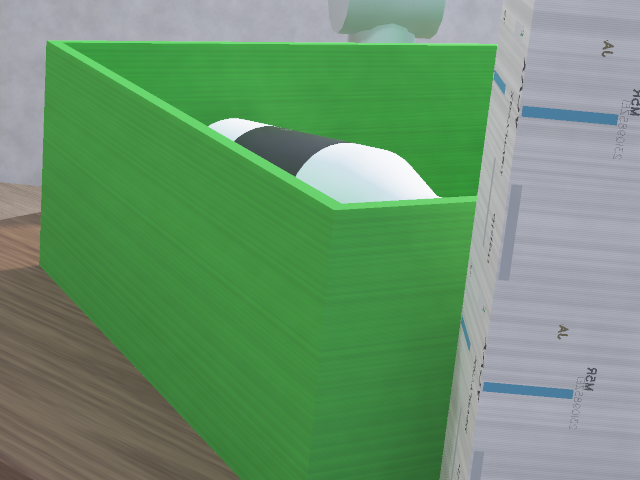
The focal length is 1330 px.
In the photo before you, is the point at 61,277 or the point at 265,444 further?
the point at 61,277

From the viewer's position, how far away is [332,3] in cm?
87.4

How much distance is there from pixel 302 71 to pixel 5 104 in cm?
273.6

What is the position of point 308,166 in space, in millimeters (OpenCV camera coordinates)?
(-5, -33, 598)

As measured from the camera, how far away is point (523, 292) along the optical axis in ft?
1.23

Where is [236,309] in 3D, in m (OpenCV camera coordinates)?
(-0.031, 0.026, 0.494)

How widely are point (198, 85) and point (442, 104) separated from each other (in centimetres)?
15.9

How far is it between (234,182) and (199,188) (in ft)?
0.10

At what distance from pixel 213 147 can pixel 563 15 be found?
0.606 ft

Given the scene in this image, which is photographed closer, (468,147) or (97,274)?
(97,274)

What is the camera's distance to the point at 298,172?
601mm

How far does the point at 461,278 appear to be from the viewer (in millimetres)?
459

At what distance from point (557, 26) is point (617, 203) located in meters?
0.05

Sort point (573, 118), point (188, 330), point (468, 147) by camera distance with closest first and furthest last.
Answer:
point (573, 118) < point (188, 330) < point (468, 147)

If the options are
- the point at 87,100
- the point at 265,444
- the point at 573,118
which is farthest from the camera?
the point at 87,100

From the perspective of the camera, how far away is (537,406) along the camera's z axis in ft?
1.27

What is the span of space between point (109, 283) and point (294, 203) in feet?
0.62

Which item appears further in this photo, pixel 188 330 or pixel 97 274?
pixel 97 274

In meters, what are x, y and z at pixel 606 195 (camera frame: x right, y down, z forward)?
(0.079, -0.012, 0.368)

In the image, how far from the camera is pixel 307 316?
1.462 feet

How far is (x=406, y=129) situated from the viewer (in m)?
0.79

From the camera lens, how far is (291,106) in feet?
2.44

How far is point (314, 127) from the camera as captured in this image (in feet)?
2.48
